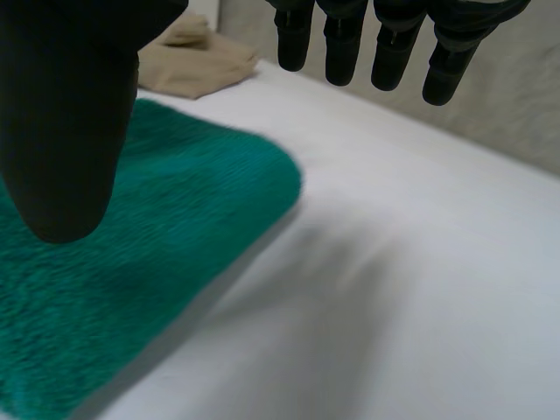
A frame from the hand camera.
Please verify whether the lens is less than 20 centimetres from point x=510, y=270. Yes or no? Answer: No.
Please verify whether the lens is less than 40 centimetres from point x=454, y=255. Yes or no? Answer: Yes.
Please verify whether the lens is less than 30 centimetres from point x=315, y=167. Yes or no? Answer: No.
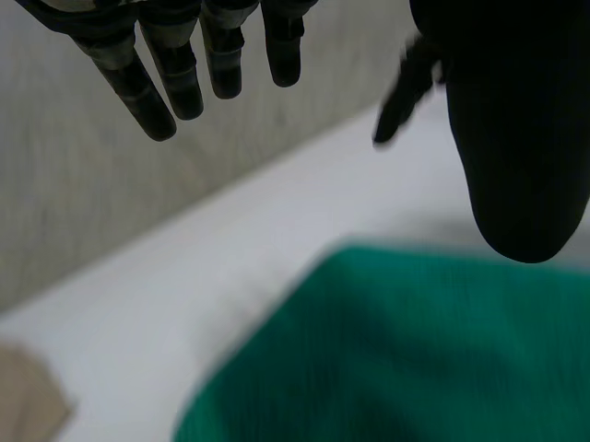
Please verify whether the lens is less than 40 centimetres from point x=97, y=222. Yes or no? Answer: No.
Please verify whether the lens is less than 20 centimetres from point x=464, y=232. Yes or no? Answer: No.
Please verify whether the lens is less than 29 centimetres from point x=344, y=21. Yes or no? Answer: No.
